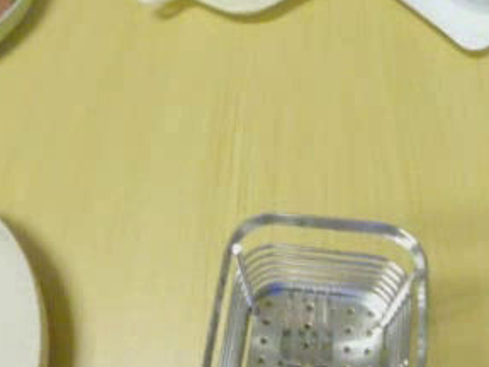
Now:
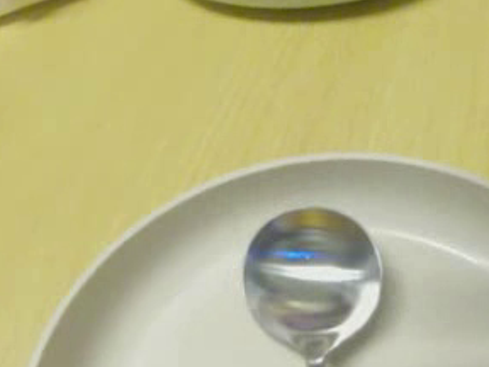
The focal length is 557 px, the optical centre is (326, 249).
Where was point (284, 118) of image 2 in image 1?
out of view
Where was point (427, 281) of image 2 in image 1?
out of view
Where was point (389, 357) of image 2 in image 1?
out of view
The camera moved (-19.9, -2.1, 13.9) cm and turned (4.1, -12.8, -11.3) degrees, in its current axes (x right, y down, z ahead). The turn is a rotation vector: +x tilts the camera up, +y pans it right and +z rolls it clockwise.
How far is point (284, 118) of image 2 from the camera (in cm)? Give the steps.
Same point in image 1: out of view, so can't triangulate
Depth by eye ~ 25.9 cm
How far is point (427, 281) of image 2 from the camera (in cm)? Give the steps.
Same point in image 1: out of view, so can't triangulate
Depth by eye ~ 19.9 cm
